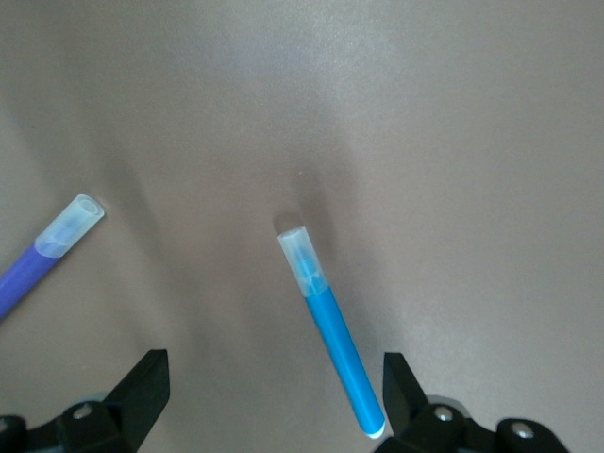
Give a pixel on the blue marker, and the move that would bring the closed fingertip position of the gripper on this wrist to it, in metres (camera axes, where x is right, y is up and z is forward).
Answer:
(332,334), offset (0.026, 0.001, 0.037)

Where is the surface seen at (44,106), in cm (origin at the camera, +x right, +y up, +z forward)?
(-13.3, 6.2, 18.5)

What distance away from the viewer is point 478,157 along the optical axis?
0.612ft

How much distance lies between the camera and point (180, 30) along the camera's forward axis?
176 millimetres

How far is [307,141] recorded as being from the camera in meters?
0.19

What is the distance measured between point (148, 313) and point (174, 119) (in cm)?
11.1

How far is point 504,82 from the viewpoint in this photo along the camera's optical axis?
0.18 meters

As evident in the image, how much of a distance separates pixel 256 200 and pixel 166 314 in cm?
8.6

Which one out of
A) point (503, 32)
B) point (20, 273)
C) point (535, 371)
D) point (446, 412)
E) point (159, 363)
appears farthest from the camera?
point (535, 371)

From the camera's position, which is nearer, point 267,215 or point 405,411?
point 405,411

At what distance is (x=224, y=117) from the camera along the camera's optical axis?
0.18 m

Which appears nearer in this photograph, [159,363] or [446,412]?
[446,412]

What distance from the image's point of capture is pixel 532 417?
8.73 inches

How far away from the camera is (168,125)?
0.611 feet

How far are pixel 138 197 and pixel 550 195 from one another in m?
0.22

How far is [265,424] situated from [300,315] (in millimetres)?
78

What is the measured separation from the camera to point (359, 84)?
0.18m

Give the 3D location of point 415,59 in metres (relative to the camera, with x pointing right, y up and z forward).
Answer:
(0.054, 0.082, 0.177)
